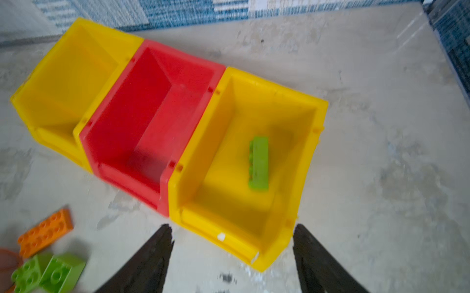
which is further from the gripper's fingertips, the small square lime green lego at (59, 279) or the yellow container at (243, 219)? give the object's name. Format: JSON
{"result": "small square lime green lego"}

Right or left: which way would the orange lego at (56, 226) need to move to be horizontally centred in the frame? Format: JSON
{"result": "right"}

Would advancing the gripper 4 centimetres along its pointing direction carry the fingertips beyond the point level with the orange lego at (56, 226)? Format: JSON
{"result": false}

